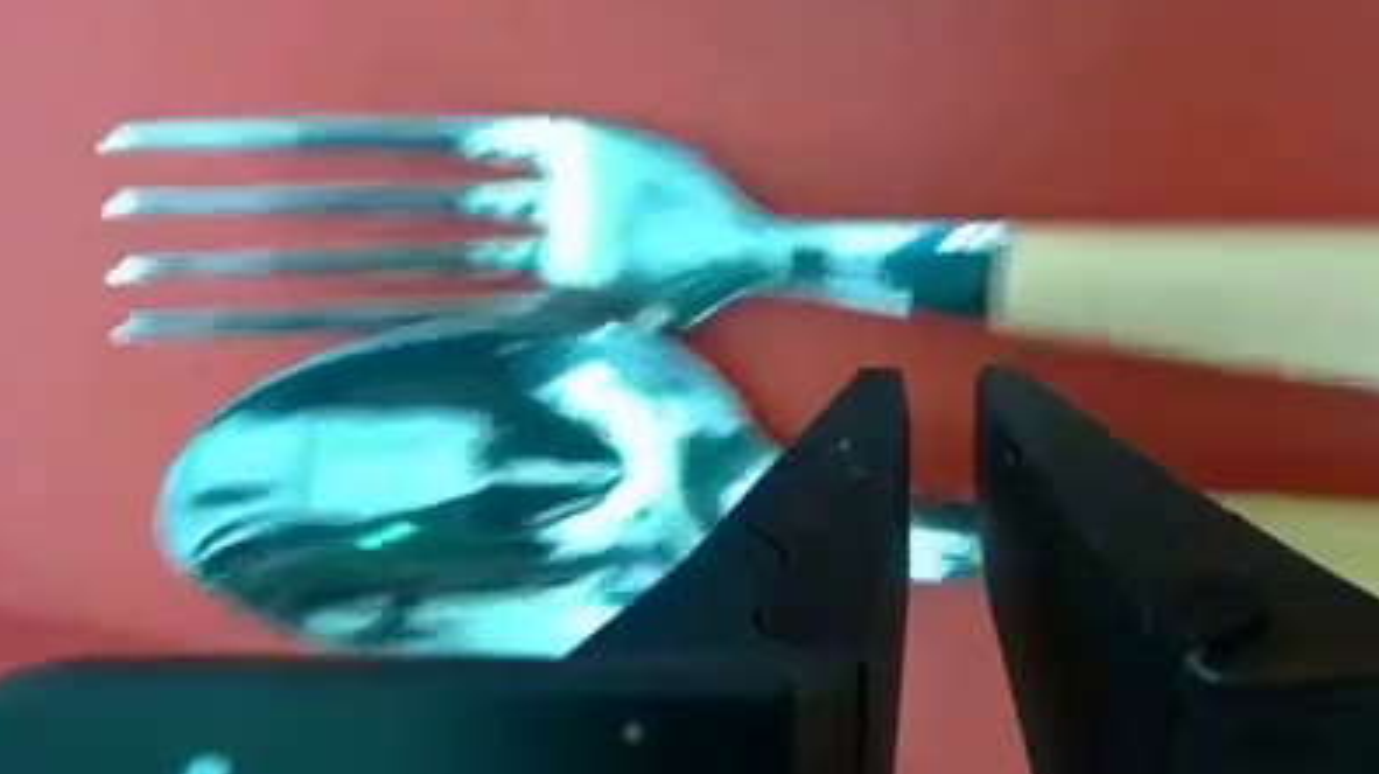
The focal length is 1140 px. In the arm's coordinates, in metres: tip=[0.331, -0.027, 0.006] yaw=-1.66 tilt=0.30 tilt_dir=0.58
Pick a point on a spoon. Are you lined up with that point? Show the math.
Spoon: at (446, 492)
Where the gripper would land: (959, 387)
Offset right in the image ≈ -0.056 m
Offset up in the image ≈ -0.011 m
Image right, in the arm's axes = (cos(yaw), sin(yaw)) = (cos(-1.66), sin(-1.66)) = (-0.089, -0.996)
Image up, in the arm's axes = (-sin(yaw), cos(yaw)) = (0.996, -0.089)
Move = offset right × image right + offset up × image up = -0.056 × (-0.089, -0.996) + (-0.011) × (0.996, -0.089) = (-0.006, 0.057) m
Target = tip + move = (0.331, -0.027) + (-0.006, 0.057) = (0.325, 0.030) m
Length of the move = √((-0.006)² + 0.057²) = 0.057 m
Lined up (within 0.02 m)? 0.057 ≥ 0.02, so no
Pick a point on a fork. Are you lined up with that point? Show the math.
Fork: at (586, 229)
Where the gripper would land: (959, 387)
Offset right in the image ≈ -0.042 m
Offset up in the image ≈ 0.017 m
Image right, in the arm's axes = (cos(yaw), sin(yaw)) = (cos(-1.66), sin(-1.66)) = (-0.089, -0.996)
Image up, in the arm's axes = (-sin(yaw), cos(yaw)) = (0.996, -0.089)
Move = offset right × image right + offset up × image up = -0.042 × (-0.089, -0.996) + 0.017 × (0.996, -0.089) = (0.021, 0.040) m
Target = tip + move = (0.331, -0.027) + (0.021, 0.040) = (0.352, 0.013) m
Length of the move = √(0.021² + 0.040²) = 0.045 m
Lined up (within 0.02 m)? 0.045 ≥ 0.02, so no
